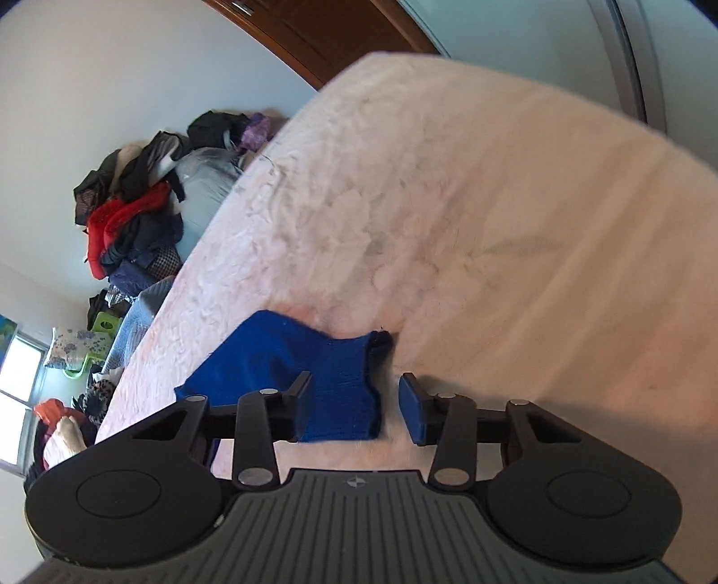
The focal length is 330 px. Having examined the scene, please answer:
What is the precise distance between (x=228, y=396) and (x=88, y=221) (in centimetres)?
171.0

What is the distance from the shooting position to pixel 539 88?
0.147 m

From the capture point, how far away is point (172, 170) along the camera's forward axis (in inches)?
60.81

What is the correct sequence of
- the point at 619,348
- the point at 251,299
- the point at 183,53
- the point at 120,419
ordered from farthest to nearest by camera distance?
the point at 183,53, the point at 120,419, the point at 251,299, the point at 619,348

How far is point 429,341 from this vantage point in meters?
0.144

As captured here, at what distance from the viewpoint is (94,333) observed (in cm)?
199.9

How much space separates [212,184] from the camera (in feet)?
5.078

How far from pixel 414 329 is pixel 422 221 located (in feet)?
0.202

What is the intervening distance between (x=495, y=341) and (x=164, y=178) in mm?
1932

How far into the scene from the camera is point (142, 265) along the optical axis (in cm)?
144.7

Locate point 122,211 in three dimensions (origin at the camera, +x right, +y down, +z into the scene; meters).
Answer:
(-1.183, -0.457, 1.364)

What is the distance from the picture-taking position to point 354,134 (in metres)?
0.271

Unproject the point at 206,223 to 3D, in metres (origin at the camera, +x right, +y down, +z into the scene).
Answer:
(-0.779, -0.406, 1.610)

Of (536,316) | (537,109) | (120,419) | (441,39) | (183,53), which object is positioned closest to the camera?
(536,316)

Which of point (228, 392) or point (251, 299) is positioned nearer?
point (228, 392)

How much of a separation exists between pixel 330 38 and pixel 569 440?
222.7 centimetres

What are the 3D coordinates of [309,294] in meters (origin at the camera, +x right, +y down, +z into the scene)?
(-0.030, -0.004, 0.221)

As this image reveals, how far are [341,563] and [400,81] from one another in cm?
32.9

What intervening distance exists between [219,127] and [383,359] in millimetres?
1901

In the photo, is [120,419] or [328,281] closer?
[328,281]

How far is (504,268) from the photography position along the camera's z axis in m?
0.130

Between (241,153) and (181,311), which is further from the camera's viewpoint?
(241,153)

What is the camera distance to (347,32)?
5.131 feet
